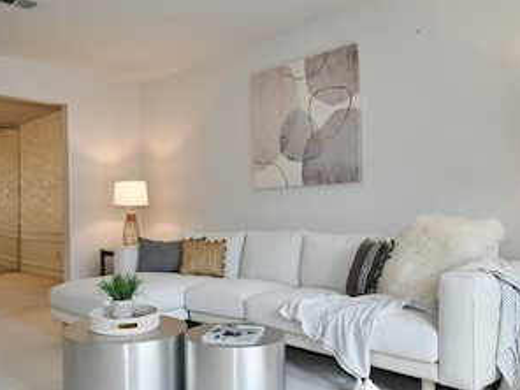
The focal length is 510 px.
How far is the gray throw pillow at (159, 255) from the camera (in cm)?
423.4
